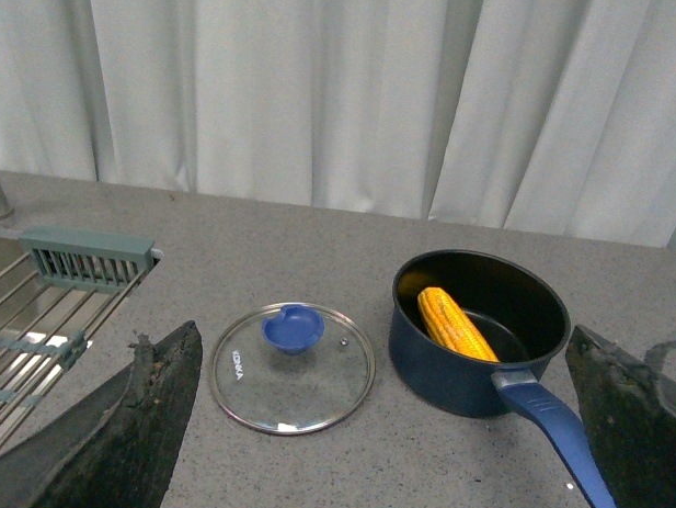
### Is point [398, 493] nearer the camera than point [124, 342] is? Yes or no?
Yes.

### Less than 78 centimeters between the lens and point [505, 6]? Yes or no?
Yes.

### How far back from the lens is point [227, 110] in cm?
67.3 centimeters.

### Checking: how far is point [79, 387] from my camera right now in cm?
41.8 centimeters.

